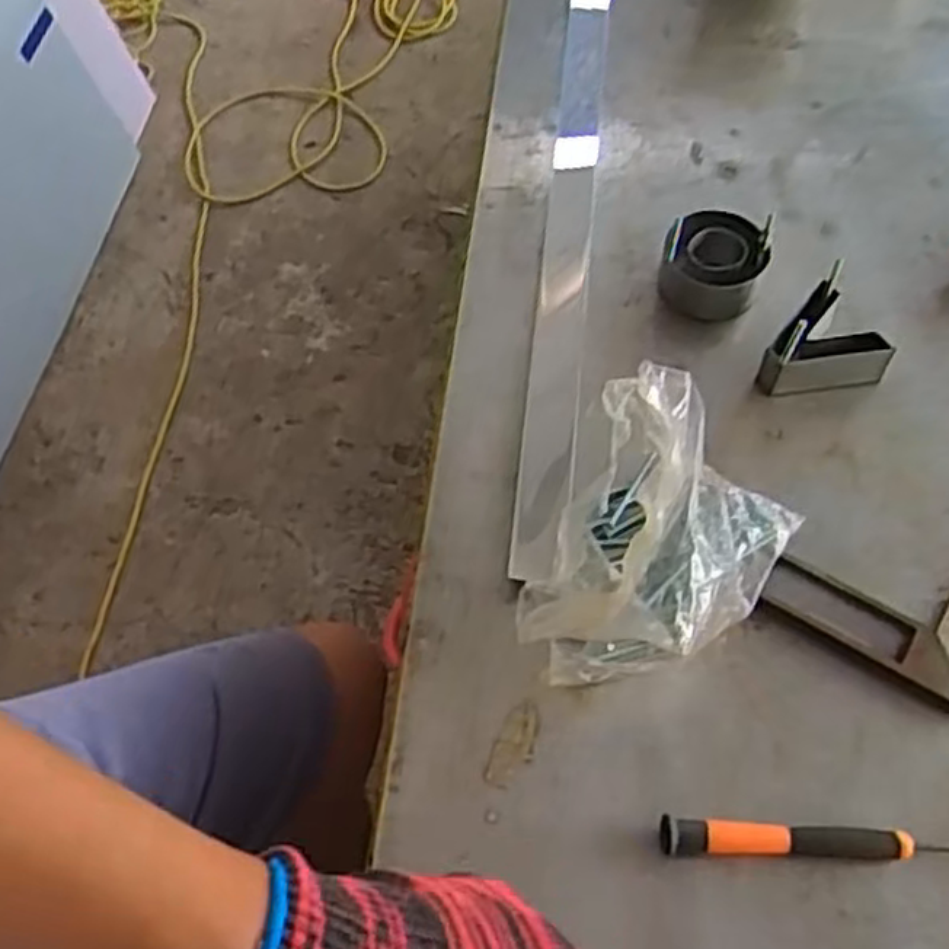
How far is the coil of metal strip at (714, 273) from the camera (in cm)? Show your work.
Edges: (659, 264), (769, 264)
Actual size ≈ 5.9 cm
Size in pixels = 769 - 659 = 110 px
Focal length ≈ 1020 px
Distance from the camera = focal length × actual size / size in pixels = 1020 × 5.9 / 110 = 54.7 cm
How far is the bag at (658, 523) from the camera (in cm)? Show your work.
Edges: (687, 371), (560, 686)
Actual size ≈ 14.5 cm
Size in pixels = √((687 - 560)² + (686 - 371)²) = 340 px
Distance from the camera = focal length × actual size / size in pixels = 1020 × 14.5 / 340 = 43.5 cm
